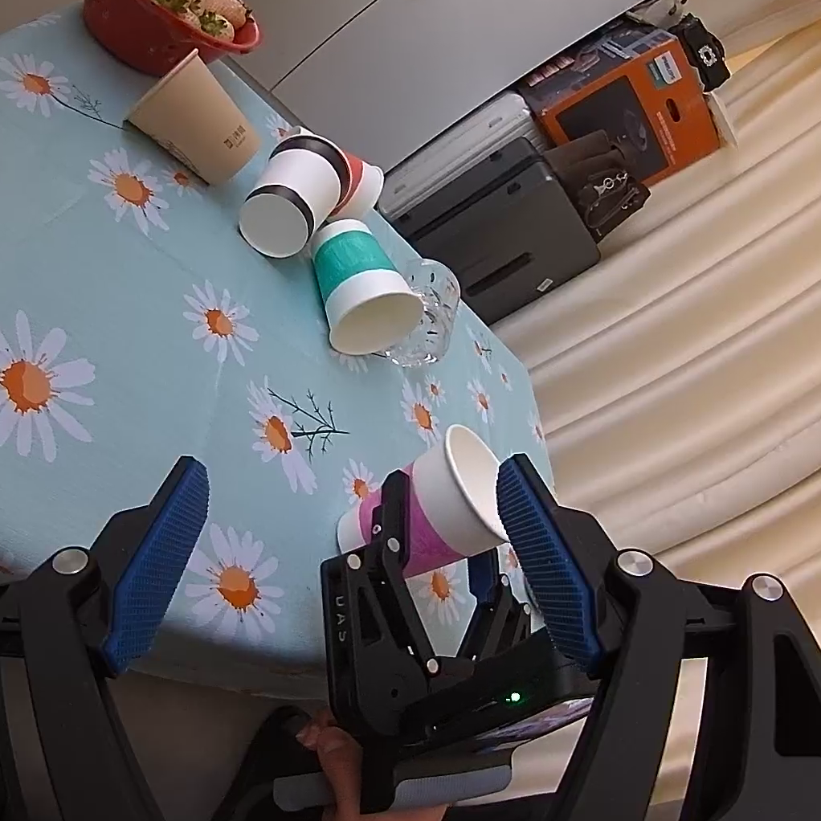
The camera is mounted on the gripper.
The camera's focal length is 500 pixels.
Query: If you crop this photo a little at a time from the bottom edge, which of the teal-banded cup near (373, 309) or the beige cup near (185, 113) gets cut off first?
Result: the teal-banded cup
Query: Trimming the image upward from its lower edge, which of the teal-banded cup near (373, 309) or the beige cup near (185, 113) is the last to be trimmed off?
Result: the beige cup
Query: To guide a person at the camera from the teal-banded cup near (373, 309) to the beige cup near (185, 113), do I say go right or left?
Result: left
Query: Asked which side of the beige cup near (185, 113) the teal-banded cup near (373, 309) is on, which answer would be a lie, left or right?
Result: left
